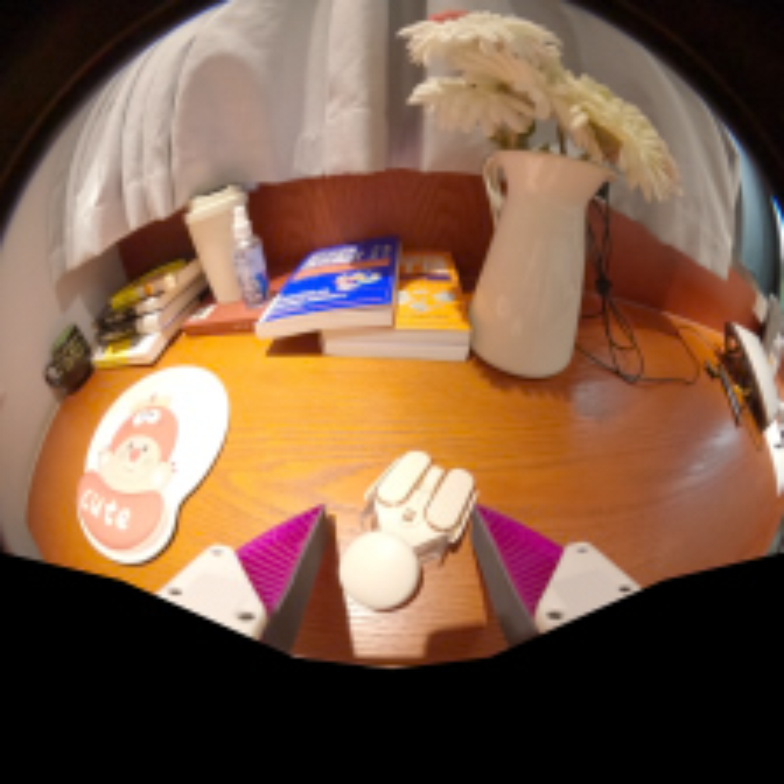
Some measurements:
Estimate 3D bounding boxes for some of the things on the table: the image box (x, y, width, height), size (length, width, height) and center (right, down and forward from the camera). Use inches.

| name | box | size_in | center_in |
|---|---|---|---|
| white round object | [340, 532, 80, 77] | [1.7, 1.6, 1.3] | [-0.3, 4.2, 6.0] |
| white plastic device | [364, 452, 112, 108] | [2.4, 2.4, 1.3] | [0.8, 2.9, 7.3] |

